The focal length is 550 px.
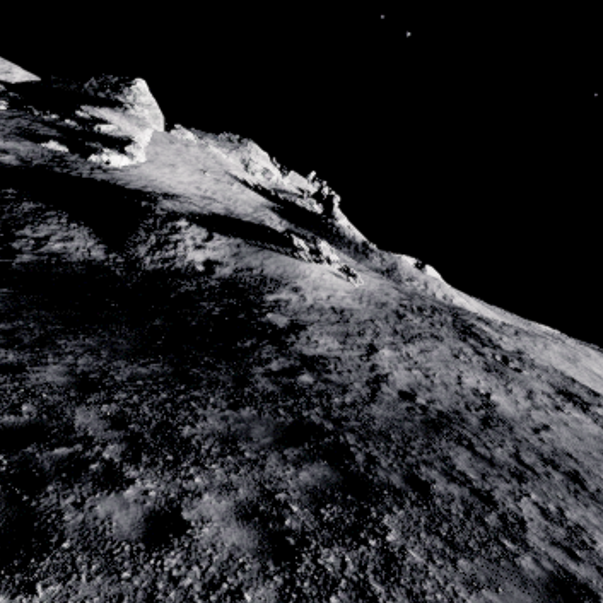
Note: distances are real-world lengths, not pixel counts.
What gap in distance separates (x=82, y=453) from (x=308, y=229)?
5966 cm

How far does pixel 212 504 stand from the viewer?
535 centimetres

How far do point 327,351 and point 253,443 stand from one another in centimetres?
935

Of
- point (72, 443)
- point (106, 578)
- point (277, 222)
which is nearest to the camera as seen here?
point (106, 578)

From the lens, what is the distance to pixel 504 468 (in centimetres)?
986

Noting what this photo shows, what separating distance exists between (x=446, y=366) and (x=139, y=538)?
17.3 metres

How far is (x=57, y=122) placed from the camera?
56.6 metres

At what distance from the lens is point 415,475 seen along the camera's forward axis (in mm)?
7968

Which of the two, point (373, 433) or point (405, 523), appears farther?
point (373, 433)

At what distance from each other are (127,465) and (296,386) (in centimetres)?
595

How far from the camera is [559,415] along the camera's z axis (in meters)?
17.9

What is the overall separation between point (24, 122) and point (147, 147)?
13038 millimetres

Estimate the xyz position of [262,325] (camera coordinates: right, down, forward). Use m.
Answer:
(-1.23, 0.79, 17.70)

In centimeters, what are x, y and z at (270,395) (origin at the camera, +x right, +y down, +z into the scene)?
(-55, 175, 1015)

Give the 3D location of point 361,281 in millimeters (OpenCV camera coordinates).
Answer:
(3832, -1244, 34223)

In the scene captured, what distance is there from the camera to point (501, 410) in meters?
15.8

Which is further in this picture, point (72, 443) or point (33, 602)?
point (72, 443)

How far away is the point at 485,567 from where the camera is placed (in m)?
5.67

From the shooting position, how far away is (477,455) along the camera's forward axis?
10.2 m

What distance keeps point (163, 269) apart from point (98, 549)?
20.0 m

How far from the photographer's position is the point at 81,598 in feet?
11.7

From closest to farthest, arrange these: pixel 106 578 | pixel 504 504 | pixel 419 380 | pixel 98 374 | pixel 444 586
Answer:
pixel 106 578
pixel 444 586
pixel 504 504
pixel 98 374
pixel 419 380

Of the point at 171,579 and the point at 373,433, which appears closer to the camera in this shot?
the point at 171,579
